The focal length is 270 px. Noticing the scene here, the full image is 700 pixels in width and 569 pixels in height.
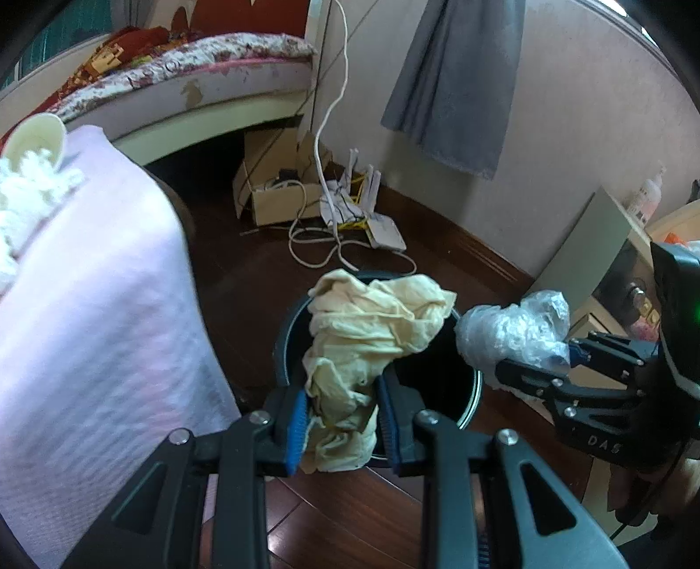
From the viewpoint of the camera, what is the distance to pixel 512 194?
62.7 cm

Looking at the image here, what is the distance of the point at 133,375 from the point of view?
0.297ft

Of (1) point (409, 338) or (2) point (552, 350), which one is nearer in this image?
(1) point (409, 338)

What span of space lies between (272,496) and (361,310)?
43.9 centimetres

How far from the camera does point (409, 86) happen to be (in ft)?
1.600

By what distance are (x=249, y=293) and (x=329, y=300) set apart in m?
0.550

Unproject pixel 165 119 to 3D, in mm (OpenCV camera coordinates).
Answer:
(-436, -407, 443)

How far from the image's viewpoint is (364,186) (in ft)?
2.636

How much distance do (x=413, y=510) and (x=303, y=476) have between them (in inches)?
8.42

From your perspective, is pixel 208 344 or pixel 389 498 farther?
pixel 389 498

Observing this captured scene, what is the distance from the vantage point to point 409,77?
1.539 feet

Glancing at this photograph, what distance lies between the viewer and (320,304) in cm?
10.4

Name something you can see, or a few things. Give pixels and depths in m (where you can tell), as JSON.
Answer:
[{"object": "crumpled cream paper wad", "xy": [373, 333], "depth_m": 0.098}, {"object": "black round trash bin", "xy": [285, 347], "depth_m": 0.270}, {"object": "pink cloth", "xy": [96, 298]}, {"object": "plastic bag", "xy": [513, 329], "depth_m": 0.151}]

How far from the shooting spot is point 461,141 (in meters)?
0.484

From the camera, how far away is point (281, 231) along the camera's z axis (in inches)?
30.04

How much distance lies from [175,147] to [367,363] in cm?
73.4

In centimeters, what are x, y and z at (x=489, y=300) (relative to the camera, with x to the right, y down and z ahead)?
(41.6, 4.2, 72.5)

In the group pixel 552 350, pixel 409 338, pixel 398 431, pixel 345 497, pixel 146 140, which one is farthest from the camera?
pixel 146 140
